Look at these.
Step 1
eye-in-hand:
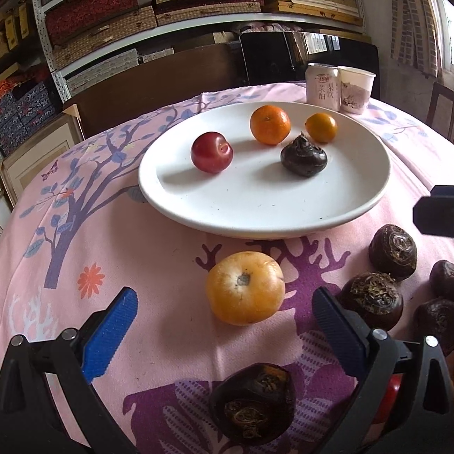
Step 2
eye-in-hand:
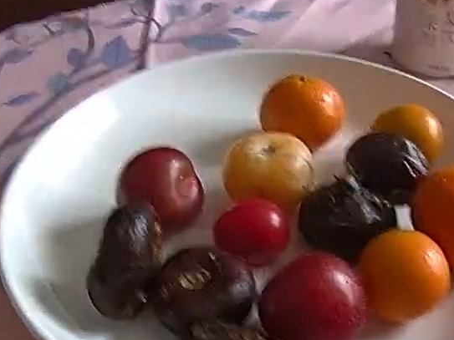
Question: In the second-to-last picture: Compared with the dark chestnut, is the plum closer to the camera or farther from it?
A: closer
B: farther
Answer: B

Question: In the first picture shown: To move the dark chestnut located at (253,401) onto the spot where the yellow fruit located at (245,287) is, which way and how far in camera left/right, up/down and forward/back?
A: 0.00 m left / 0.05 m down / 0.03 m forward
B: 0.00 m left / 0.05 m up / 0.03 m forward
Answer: B

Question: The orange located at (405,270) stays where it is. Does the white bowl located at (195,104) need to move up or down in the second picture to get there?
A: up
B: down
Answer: B

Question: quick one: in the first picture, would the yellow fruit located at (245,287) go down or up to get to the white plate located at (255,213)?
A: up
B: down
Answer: A

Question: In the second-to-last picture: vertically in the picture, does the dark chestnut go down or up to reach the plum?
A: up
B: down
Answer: A

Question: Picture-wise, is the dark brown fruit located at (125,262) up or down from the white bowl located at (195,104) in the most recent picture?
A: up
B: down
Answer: B

